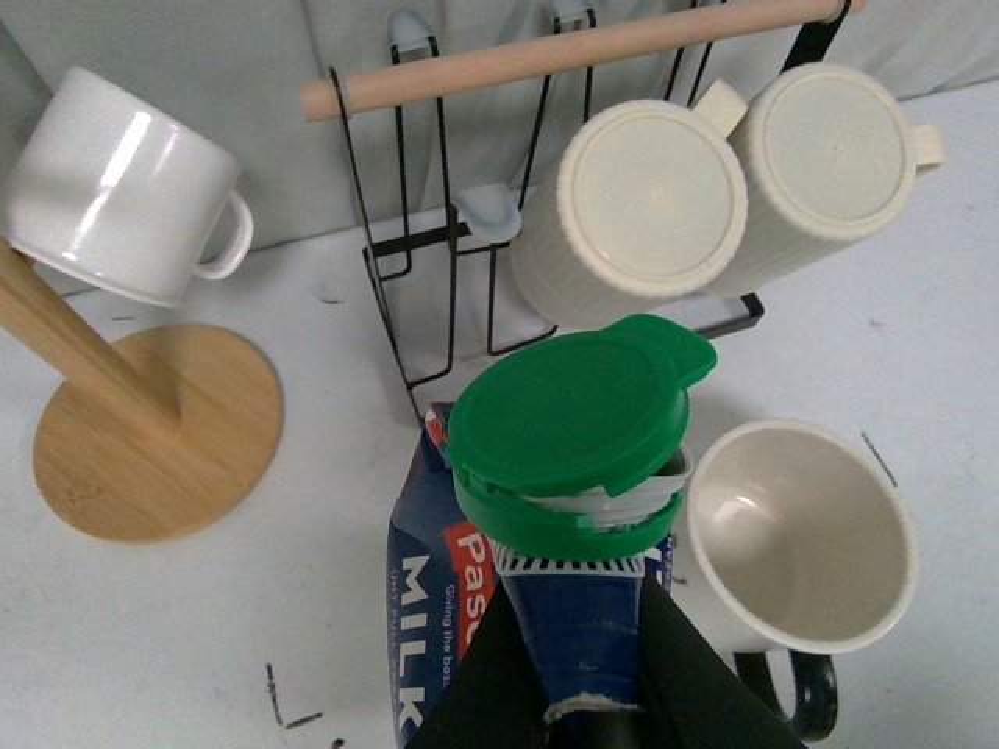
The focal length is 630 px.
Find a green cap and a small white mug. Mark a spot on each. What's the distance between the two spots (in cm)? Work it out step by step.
Green cap: at (581, 412), depth ≈ 7.4 cm
Small white mug: at (636, 219), depth ≈ 22.5 cm
Difference in the image plane ≈ 7.4 cm
Depth difference = 22.5 - 7.4 = 15.1 cm
Total distance = sqrt(difference in the image plane^2 + depth difference^2) = sqrt(7.4^2 + 15.1^2) = 16.8 cm
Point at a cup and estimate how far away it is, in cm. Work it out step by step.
Location: (116, 195)
Edges: (90, 283), (177, 122)
Apparent span = sqrt((177 - 90)^2 + (283 - 122)^2) = 183 px
Actual span ≈ 6.5 cm
Distance = focal length * actual span / apparent span = 630 * 6.5 / 183 = 22.4 cm
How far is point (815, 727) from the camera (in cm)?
23.4
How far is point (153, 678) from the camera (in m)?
0.286
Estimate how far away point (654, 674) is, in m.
0.066
